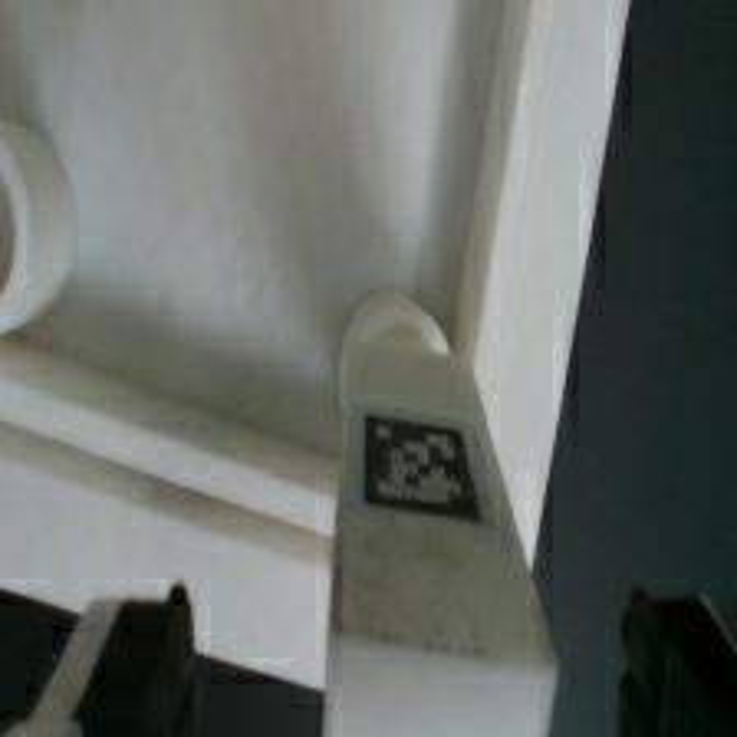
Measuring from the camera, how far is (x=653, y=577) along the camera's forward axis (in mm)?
193

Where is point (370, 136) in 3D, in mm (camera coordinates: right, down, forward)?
(-1, -40, 163)

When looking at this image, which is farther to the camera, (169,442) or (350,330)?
(350,330)

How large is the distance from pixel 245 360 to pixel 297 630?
50 mm

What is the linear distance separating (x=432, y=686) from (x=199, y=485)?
0.292 feet

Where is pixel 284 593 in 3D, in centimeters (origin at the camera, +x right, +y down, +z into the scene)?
(-2.5, 3.6, 14.5)

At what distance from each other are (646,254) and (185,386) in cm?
15.6

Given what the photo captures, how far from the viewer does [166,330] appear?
0.526ft

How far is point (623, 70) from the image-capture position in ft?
0.569

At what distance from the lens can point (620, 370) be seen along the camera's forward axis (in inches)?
7.22

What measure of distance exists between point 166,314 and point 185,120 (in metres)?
0.034

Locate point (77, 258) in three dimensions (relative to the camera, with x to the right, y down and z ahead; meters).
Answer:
(-0.089, -0.018, 0.156)

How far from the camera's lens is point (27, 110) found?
0.151 metres

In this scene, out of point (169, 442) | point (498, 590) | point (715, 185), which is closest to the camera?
point (498, 590)

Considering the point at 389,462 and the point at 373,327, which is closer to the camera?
the point at 389,462

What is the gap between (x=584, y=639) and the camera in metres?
0.191

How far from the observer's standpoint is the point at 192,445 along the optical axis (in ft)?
0.457

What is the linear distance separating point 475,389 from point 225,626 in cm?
7.9

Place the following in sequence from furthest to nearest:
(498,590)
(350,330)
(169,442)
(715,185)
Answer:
(715,185) > (350,330) > (169,442) > (498,590)

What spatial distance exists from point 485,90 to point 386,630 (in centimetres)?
12.2

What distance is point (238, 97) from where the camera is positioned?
0.515 feet

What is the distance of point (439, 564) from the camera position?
0.261ft

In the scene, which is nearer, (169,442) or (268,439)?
(169,442)
